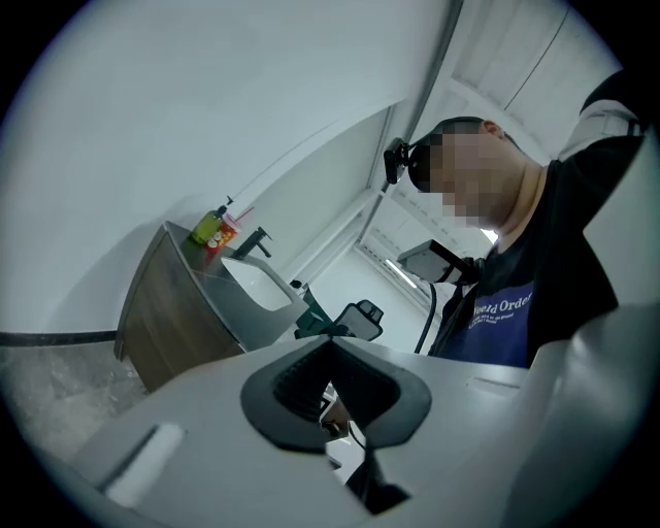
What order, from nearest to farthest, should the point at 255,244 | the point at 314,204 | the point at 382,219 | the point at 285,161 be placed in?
the point at 285,161
the point at 255,244
the point at 314,204
the point at 382,219

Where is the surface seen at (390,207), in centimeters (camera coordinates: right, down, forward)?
(118.4, -102.0, 275.5)

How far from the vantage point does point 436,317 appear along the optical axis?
4.029 metres

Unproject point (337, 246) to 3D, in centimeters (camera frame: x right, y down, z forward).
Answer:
(20.2, -29.7, 315.2)

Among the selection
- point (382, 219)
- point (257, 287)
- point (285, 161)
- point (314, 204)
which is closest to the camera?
point (285, 161)

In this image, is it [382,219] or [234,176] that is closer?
[234,176]

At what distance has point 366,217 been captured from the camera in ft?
10.567

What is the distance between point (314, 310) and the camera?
2552 mm

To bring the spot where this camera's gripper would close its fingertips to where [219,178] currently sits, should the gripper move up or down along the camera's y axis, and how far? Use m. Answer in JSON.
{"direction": "up", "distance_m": 0.344}

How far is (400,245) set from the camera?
3562mm

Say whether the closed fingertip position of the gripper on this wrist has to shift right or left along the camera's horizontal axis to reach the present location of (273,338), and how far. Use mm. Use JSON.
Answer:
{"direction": "left", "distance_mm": 154}

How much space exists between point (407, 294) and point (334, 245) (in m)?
2.984

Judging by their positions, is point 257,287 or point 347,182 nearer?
point 257,287

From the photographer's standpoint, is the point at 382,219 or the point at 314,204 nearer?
the point at 314,204

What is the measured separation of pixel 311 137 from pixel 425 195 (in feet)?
6.466

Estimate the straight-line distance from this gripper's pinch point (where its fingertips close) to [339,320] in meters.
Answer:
1.745

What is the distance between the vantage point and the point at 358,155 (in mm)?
1325

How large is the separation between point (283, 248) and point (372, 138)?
1.438 metres

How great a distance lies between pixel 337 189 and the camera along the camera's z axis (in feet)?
5.135

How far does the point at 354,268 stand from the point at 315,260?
1.974m

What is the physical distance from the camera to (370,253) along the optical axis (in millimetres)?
4805

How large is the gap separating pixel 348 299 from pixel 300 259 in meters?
2.891

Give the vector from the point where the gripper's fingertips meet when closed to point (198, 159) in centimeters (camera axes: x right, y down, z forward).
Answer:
(-39.5, -36.0, 22.6)

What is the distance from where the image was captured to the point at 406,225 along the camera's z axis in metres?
2.768

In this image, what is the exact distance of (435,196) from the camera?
1772mm

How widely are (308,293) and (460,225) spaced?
2589mm

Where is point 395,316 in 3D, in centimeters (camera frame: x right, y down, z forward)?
(204.5, 165.3, 436.1)
